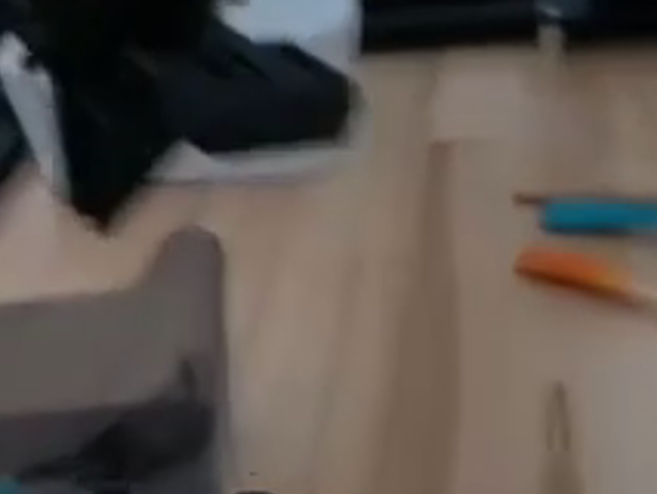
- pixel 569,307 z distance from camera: 45.0 cm
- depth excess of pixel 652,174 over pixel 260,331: 7.2 cm
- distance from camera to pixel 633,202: 51.1 cm
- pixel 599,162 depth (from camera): 54.3 cm
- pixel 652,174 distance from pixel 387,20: 22.4 cm
